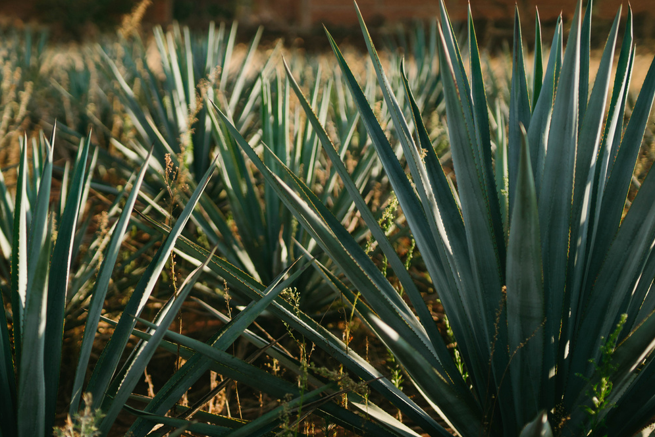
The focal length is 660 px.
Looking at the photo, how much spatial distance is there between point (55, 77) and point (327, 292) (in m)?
4.49

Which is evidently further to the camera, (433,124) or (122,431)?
(433,124)

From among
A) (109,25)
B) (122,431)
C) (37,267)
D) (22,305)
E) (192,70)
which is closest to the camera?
(37,267)

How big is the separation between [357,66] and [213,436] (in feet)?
18.0

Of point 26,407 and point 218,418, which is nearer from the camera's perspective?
point 26,407

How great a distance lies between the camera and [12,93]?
3.66 meters

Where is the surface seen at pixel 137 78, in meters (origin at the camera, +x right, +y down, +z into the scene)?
(-1.17, -0.86, 4.03)

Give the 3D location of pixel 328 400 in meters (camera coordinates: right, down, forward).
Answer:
(0.00, 0.34, 1.21)

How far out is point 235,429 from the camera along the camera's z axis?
113cm

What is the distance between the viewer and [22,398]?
106cm

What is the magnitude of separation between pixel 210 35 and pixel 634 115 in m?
2.98

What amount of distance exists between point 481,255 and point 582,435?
35cm

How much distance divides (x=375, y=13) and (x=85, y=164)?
26264 millimetres

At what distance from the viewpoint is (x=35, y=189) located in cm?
154

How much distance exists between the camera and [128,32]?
4504mm

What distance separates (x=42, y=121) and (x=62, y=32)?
20.2 meters

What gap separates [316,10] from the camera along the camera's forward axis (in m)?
25.5

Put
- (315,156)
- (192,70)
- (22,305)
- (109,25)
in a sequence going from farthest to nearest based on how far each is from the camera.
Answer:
(109,25)
(192,70)
(315,156)
(22,305)

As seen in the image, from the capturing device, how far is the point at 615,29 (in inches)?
48.5

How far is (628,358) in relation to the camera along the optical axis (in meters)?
1.11

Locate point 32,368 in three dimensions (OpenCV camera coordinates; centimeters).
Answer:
(-48, 25, 104)

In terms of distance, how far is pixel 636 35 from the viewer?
663 inches

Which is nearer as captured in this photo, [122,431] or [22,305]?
[22,305]
